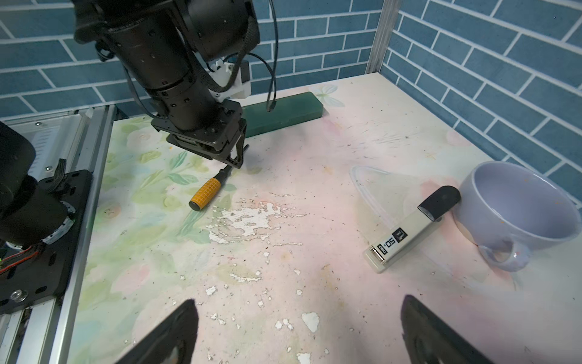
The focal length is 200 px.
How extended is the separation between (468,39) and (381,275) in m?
0.51

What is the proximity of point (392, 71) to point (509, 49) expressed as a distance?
0.902 feet

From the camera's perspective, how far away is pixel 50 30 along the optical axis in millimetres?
364

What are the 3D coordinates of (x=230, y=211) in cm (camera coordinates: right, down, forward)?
(-10.1, 3.4, 32.0)

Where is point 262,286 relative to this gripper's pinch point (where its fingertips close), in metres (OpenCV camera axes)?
(-0.040, 0.064, 0.164)

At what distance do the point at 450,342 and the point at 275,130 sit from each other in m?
0.42

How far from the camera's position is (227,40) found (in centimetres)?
18.3

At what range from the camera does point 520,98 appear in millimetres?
386

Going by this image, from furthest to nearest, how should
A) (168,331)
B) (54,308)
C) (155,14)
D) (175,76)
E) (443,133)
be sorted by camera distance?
(443,133) > (54,308) > (175,76) > (155,14) > (168,331)

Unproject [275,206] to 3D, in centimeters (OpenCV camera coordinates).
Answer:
(-3.1, 2.6, 33.0)

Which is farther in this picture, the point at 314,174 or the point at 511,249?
the point at 314,174

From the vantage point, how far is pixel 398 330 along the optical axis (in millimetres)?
236

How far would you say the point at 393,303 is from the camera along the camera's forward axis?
0.828 feet

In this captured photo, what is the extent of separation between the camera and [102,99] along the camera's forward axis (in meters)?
0.46

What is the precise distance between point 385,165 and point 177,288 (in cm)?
38.4

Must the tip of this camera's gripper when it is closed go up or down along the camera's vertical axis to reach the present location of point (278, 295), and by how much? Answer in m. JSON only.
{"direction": "down", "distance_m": 0.073}

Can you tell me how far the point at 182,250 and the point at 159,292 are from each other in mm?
51

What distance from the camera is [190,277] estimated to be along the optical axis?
0.26m

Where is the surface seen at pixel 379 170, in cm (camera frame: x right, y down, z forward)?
(16.1, -3.3, 38.9)

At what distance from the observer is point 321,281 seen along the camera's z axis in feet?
0.87

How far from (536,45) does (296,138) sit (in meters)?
0.44

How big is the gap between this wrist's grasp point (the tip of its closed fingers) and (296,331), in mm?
171

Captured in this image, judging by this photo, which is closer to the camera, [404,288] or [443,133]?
[404,288]

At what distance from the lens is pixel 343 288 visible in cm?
26.1

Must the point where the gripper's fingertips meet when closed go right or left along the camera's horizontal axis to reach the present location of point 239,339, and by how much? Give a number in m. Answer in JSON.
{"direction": "left", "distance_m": 0.060}

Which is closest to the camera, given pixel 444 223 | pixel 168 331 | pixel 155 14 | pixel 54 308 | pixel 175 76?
pixel 168 331
